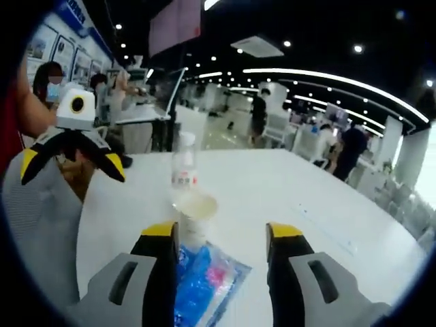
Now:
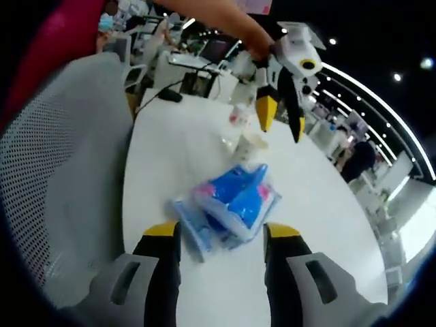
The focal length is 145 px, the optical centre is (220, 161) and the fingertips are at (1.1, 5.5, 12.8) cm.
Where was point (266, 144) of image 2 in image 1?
[214, 205]
